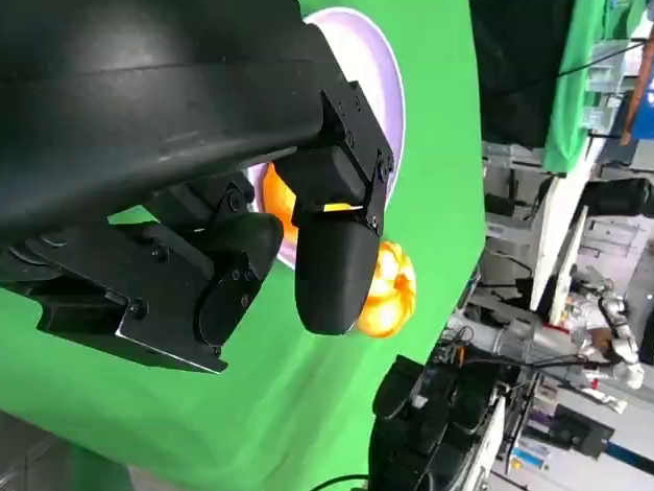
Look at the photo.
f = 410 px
In terms of distance from the camera, does the surface at [387, 77] exceed the surface at [600, 446]?
[A] Yes
[B] No
Answer:
B
Which one is more distant from the lens: the surface at [577, 414] or the surface at [31, 349]?
[A] the surface at [31, 349]
[B] the surface at [577, 414]
Answer:
B
So how far away from us is the surface at [504, 312] in this picture?
[A] 348 centimetres
[B] 99 centimetres
[C] 185 centimetres
Answer:
A
Which would the camera see as farther away: the surface at [528, 161] or the surface at [16, 342]?
[A] the surface at [16, 342]
[B] the surface at [528, 161]
Answer:
B
Measure the straight-line distance from the surface at [528, 161] to the surface at [600, 446].
[A] 206 centimetres
[B] 356 centimetres
[C] 120 centimetres
Answer:
B
